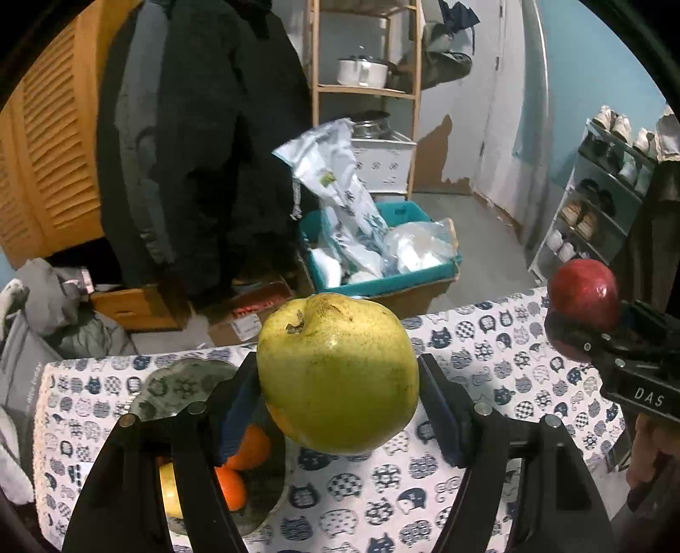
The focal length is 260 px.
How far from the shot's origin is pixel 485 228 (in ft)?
4.648

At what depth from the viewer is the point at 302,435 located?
83 millimetres

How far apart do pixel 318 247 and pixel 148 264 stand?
1.386 ft

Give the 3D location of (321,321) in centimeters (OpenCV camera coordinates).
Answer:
(-0.6, 1.2, 8.7)

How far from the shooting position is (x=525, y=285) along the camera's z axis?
106.6 centimetres

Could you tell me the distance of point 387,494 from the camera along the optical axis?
235 mm

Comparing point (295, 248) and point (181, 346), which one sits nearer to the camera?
point (295, 248)

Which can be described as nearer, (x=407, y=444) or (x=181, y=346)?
(x=407, y=444)

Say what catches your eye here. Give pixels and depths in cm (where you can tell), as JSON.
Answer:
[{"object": "teal box", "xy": [400, 279], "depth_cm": 53.1}, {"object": "apple", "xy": [582, 294]}, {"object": "shoe rack", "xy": [595, 221]}, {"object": "green pear", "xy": [338, 372], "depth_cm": 8.0}, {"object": "grey-green bowl", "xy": [179, 383], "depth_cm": 31.6}]

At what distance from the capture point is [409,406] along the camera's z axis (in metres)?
0.090

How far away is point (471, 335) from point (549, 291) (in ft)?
0.962

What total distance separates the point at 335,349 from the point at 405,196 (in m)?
0.779

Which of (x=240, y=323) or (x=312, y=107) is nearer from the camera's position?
(x=312, y=107)

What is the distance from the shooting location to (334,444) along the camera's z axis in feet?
0.268

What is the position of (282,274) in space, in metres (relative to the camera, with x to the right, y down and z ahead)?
(-0.170, -0.039, 0.791)

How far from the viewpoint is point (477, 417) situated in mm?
67

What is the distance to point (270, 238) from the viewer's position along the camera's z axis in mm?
590

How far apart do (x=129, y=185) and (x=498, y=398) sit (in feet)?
2.497
